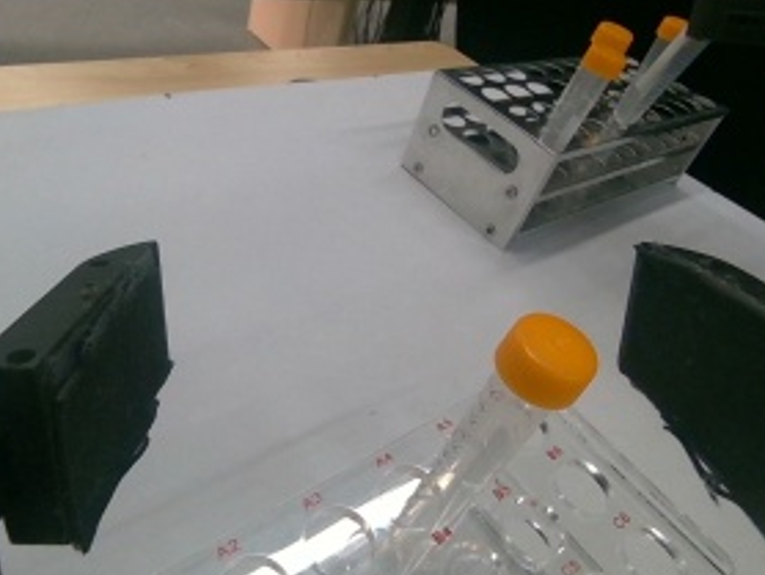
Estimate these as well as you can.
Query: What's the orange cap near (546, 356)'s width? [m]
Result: Roughly 0.020 m.
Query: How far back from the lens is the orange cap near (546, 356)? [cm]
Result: The camera is 13.3 cm from the orange cap near (546, 356).
